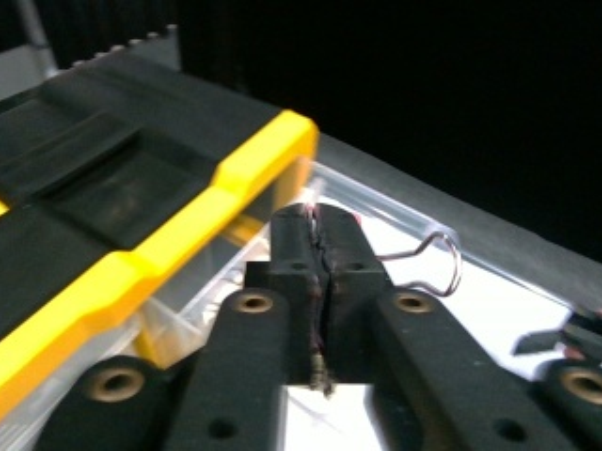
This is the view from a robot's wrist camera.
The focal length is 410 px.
the spot at (106, 124) depth: 20 cm.
sensor-to-spot at (559, 226) distance: 138 cm.
depth margin the spot at (286, 93) over the spot at (207, 230): 142 cm.
the spot at (29, 292) depth from viewpoint: 13 cm.
